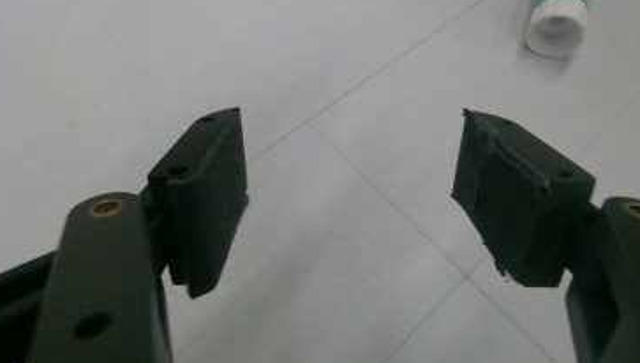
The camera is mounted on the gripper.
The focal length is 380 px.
Comparing the surface at (226,305) with the glue stick at (563,4), the nearer to the camera is the surface at (226,305).
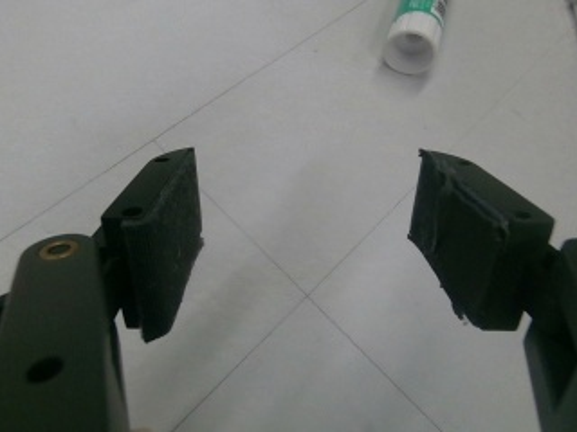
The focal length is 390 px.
Comparing the glue stick at (415,27) with the surface at (415,346), the nearer to the camera is the surface at (415,346).
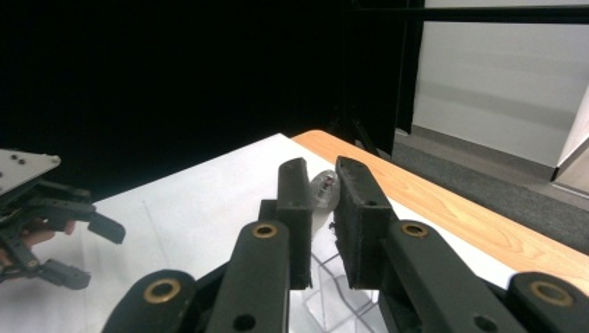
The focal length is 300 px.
Comparing the surface at (302,183) with the box at (341,299), the nearer to the camera is the surface at (302,183).
